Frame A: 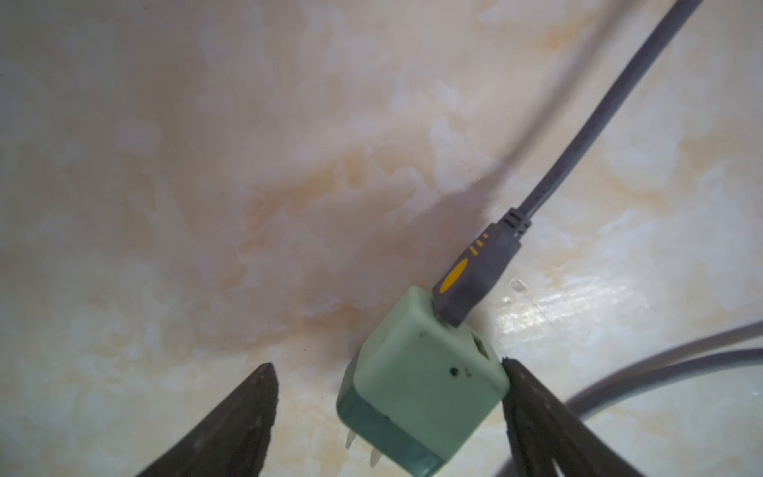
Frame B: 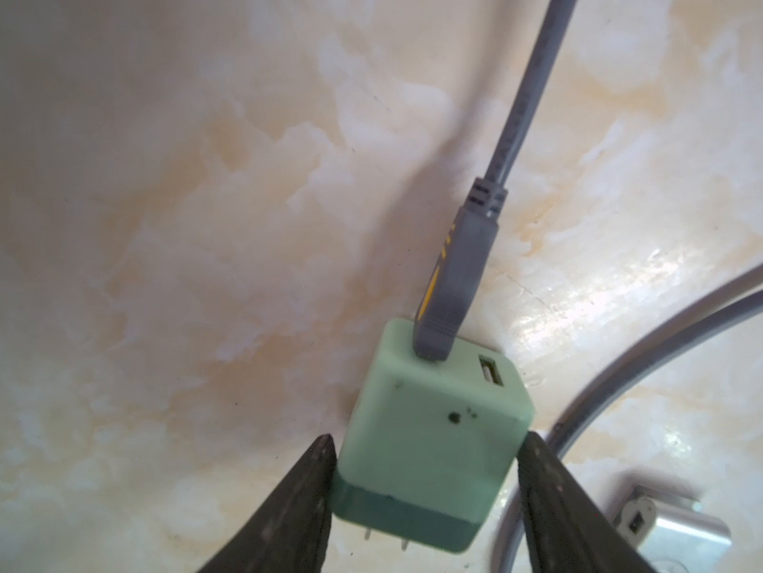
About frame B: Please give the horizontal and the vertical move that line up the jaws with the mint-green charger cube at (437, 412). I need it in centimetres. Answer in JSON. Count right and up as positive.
{"right_cm": 0.3, "up_cm": 3.0}

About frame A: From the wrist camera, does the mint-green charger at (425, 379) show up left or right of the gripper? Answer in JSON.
{"result": "right"}

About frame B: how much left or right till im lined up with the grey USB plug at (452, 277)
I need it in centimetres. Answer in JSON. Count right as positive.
{"right_cm": 0.6}

